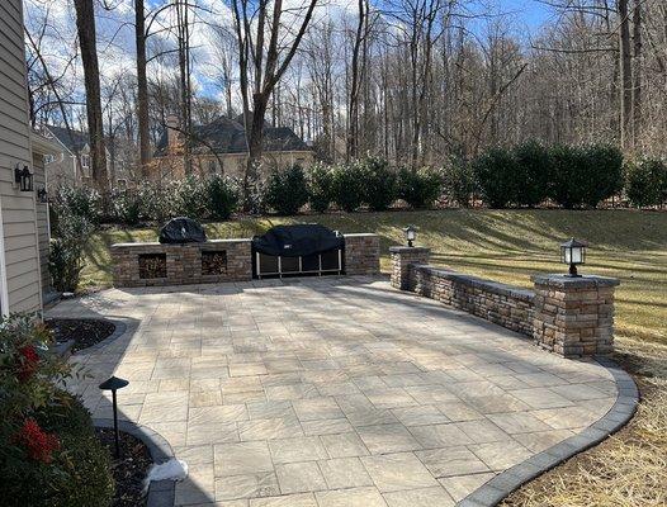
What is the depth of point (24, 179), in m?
5.508
